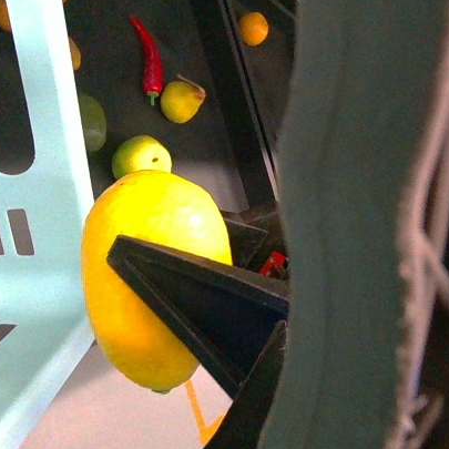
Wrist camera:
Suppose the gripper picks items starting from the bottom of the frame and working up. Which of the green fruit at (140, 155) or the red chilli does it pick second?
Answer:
The red chilli
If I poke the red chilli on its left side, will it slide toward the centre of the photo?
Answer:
Yes
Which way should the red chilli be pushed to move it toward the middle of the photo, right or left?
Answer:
Right
